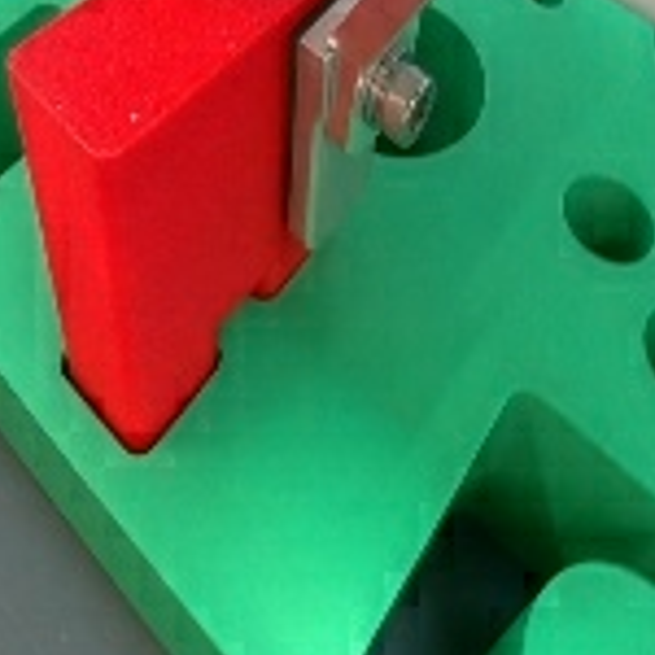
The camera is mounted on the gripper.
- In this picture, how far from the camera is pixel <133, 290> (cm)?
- 11.2 cm
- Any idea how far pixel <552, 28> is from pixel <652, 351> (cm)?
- 7.9 cm
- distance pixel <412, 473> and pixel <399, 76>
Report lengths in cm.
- 6.0 cm
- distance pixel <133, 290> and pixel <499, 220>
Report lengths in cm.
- 9.7 cm
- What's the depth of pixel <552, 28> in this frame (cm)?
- 20.7 cm
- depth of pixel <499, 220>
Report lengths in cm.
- 17.2 cm
